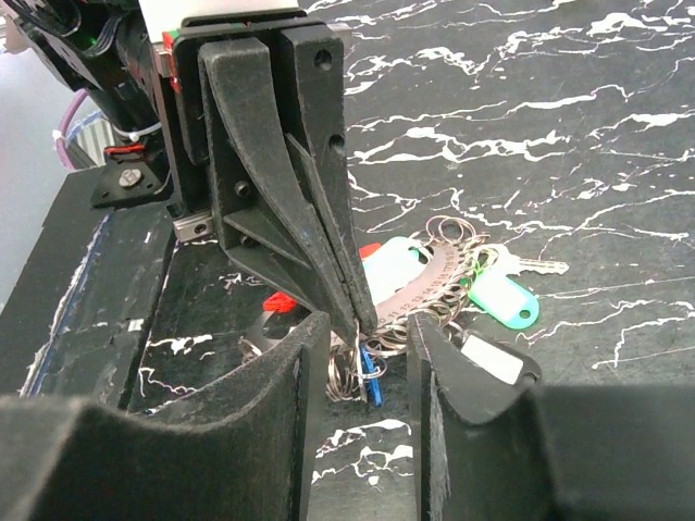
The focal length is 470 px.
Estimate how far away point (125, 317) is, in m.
0.313
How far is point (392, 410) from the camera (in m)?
0.238
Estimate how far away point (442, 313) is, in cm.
25.3
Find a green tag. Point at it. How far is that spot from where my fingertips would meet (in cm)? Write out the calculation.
Where the fingertips would meet: at (365, 320), depth ≈ 14.9 cm
Green tag: at (506, 300), depth ≈ 26.0 cm
Forward = object depth - fingertip depth = 26.0 - 14.9 = 11.1 cm
Right of the fingertips ≈ 7.2 cm
Down from the fingertips ≈ 0.2 cm
Straight-line distance = √(forward² + right² + down²) = √(11.1² + 7.2² + 0.2²) = 13.2 cm
